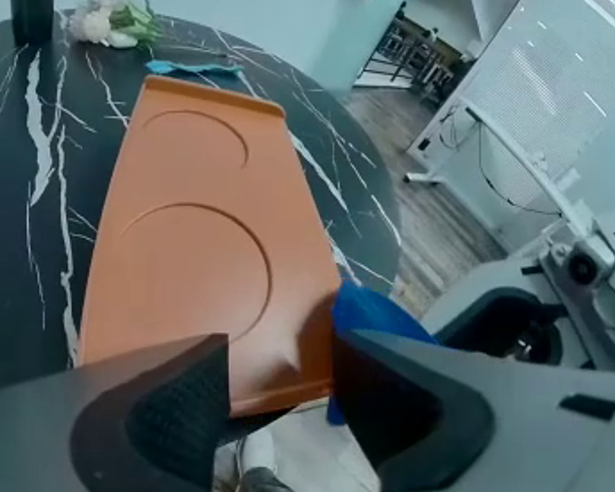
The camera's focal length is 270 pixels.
Can you tell me which is farther away, the spot at pixel x=115, y=133 or the spot at pixel x=370, y=110? Answer in a sentence.
=> Of the two, the spot at pixel x=115, y=133 and the spot at pixel x=370, y=110, the farther is the spot at pixel x=370, y=110.
Estimate the distance from the camera to the spot at pixel x=415, y=244. Round it. Answer in a sentence.
=> In this image, the depth of the spot at pixel x=415, y=244 is roughly 1.7m.
The spot at pixel x=322, y=424 is how far from the camera? Round it. Answer in a sentence.
=> The camera is separated from the spot at pixel x=322, y=424 by 0.9m.
